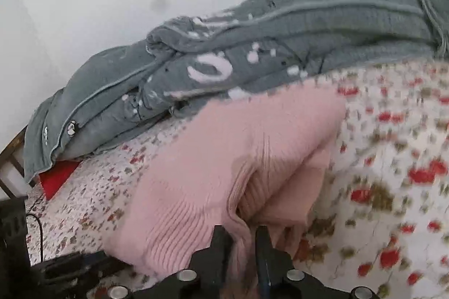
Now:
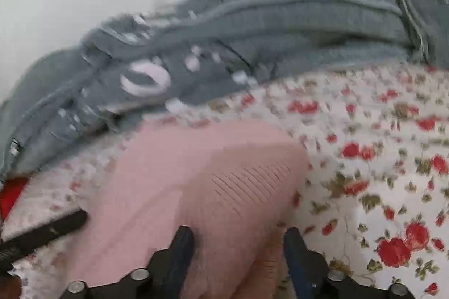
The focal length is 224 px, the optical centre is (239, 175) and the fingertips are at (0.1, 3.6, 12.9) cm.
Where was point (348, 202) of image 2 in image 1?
[383, 145]
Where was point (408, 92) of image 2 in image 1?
[432, 79]
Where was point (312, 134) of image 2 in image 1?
[354, 108]
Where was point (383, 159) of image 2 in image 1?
[410, 121]
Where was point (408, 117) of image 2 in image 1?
[431, 96]
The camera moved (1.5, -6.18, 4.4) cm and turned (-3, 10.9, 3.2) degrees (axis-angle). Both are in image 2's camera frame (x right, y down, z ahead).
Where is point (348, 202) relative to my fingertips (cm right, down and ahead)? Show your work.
In image 1: (383, 145)
Lens distortion: too large to triangulate
Depth by eye: about 14.8 cm
Right of the camera: about 7.9 cm
Down from the camera: about 2.0 cm
Offset = (right, down, depth) - fingertips = (7.9, 2.0, 14.8) - (0.1, 3.6, 12.9) = (7.8, -1.6, 1.9) cm
If I closed now, would that point be between the fingertips? no
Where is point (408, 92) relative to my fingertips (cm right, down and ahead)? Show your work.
In image 1: (432, 79)
Lens distortion: too large to triangulate
Depth by eye: about 21.0 cm
Right of the camera: about 21.5 cm
Down from the camera: about -10.6 cm
Offset = (right, down, depth) - fingertips = (21.5, -10.6, 21.0) - (0.1, 3.6, 12.9) = (21.4, -14.2, 8.1) cm
If I closed now, would that point be between the fingertips? no
